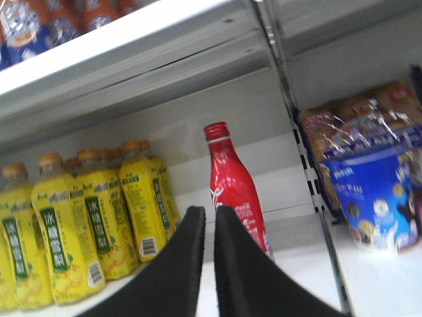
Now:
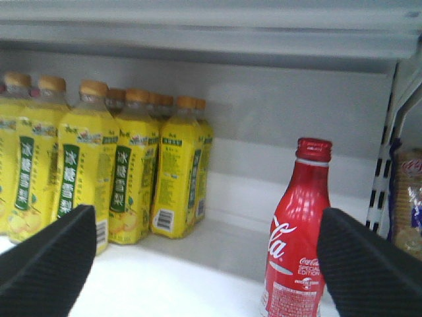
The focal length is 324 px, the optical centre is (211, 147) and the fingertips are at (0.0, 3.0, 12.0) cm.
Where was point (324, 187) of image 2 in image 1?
[232, 153]
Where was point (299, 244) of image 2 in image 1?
[229, 198]
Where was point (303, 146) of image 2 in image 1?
[208, 131]
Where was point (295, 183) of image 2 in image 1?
[212, 159]
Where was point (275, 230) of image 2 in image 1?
[213, 197]
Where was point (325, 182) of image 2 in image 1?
[232, 149]
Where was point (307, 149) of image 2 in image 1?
[210, 132]
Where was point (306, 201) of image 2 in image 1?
[223, 167]
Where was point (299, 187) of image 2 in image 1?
[215, 160]
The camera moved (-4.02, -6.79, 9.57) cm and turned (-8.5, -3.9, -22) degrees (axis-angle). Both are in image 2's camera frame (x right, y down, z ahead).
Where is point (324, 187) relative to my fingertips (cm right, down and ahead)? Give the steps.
Same point in image 1: (232, 153)
Lens distortion: small
Without the rotation = (232, 153) rotated by (8.5, 3.9, 22) degrees = (259, 118)
Parallax in y = 118 - 187 = -69 px
Pixels from centre = 118 - 147 = -29 px
Depth = (focal length * move down - pixels from centre * move ahead) / parallax = (324 * (-6.79) - (-29) * 9.57) / (-69) = (-2199.96 - (-277.53)) / (-69) = -1922.43 / (-69) = 27.9 cm
Right of the camera = (x - centre x) * depth / focal length = (324 - 211) * 27.9 / 324 = 9.7 cm
Down from the camera = (y - centre y) * depth / focal length = (187 - 147) * 27.9 / 324 = 3.4 cm
Offset = (right, down, depth) - fingertips = (9.7, 3.4, 27.9) - (0.0, 3.0, 12.0) = (9.7, 0.4, 15.9) cm
Is that point where the fingertips would close? no
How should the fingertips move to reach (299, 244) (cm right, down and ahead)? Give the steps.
Same point in image 1: (229, 198)
Lens distortion: small
Without the rotation = (229, 198) rotated by (8.5, 3.9, 22) degrees = (239, 158)
Parallax in y = 158 - 244 = -86 px
Pixels from centre = 158 - 147 = 11 px
Depth = (focal length * move down - pixels from centre * move ahead) / parallax = (324 * (-6.79) - 11 * 9.57) / (-86) = (-2199.96 - 105.27) / (-86) = -2305.23 / (-86) = 26.8 cm
Right of the camera = (x - centre x) * depth / focal length = (299 - 211) * 26.8 / 324 = 7.3 cm
Down from the camera = (y - centre y) * depth / focal length = (244 - 147) * 26.8 / 324 = 8.0 cm
Offset = (right, down, depth) - fingertips = (7.3, 8.0, 26.8) - (0.0, 3.0, 12.0) = (7.3, 5.0, 14.8) cm
Is that point where the fingertips would close? no
